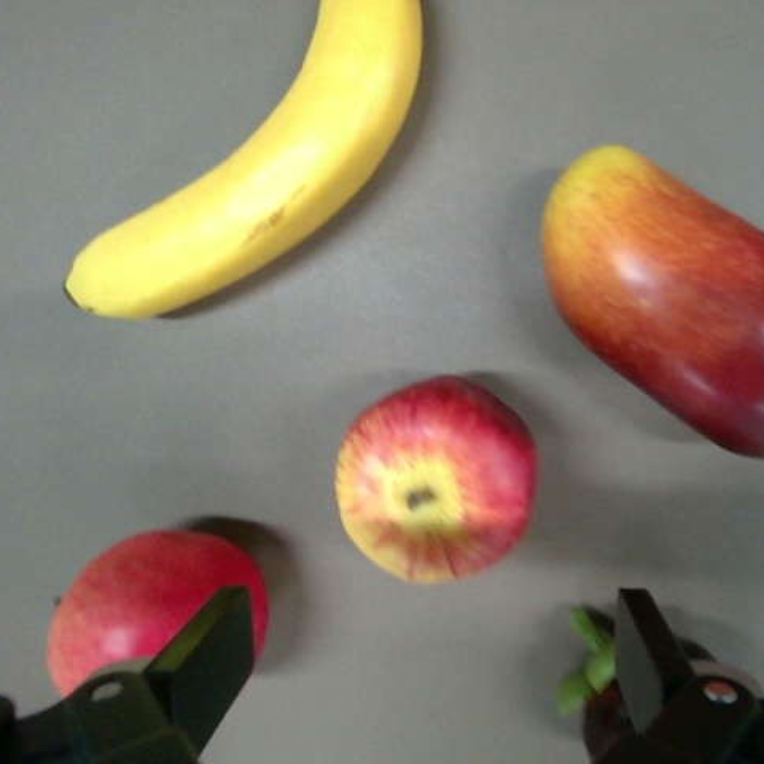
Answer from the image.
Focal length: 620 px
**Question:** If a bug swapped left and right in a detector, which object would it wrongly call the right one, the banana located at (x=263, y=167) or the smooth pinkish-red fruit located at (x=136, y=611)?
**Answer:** the smooth pinkish-red fruit

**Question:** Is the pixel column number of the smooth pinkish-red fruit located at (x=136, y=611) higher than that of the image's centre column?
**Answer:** no

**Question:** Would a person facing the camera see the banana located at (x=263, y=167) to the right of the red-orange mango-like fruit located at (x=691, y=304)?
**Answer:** yes

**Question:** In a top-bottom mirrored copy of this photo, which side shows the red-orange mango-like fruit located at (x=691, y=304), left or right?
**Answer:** right

